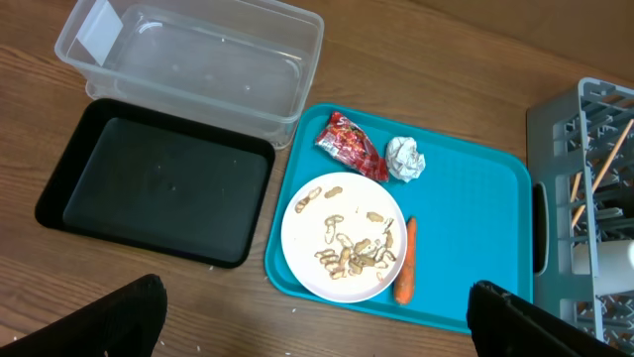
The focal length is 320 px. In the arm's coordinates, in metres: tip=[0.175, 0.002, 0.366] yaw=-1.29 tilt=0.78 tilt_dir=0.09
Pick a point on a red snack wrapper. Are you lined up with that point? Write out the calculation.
Red snack wrapper: pixel (342, 139)
Where the gripper would land if lowered straight down: (266, 282)
Offset right in the picture ≈ 0.106 m
Offset up in the picture ≈ 0.216 m
Picture right, in the arm's axes = (cos(yaw), sin(yaw)) = (cos(-1.29), sin(-1.29)) = (0.277, -0.961)
Picture up, in the arm's axes = (-sin(yaw), cos(yaw)) = (0.961, 0.277)
Move = offset right × picture right + offset up × picture up = 0.106 × (0.277, -0.961) + 0.216 × (0.961, 0.277) = (0.237, -0.042) m
Target = tip + move = (0.175, 0.002) + (0.237, -0.042) = (0.412, -0.040) m
Length of the move = √(0.237² + (-0.042)²) = 0.241 m
Lined up (within 0.02 m)? 0.241 ≥ 0.02, so no
